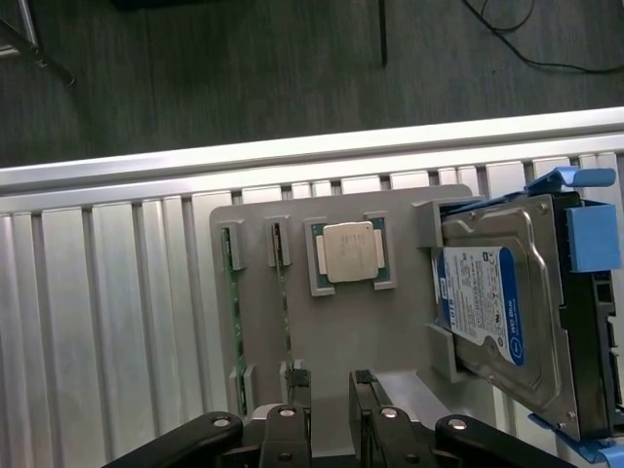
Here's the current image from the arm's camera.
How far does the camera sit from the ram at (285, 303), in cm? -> 29.2 cm or so.
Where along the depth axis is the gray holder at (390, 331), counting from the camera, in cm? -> Depth: 29.8 cm.
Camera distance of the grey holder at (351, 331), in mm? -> 296 mm or so.
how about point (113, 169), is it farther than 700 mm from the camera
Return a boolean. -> false
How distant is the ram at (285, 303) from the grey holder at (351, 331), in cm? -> The distance is about 5.6 cm.
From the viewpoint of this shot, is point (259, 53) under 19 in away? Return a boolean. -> false
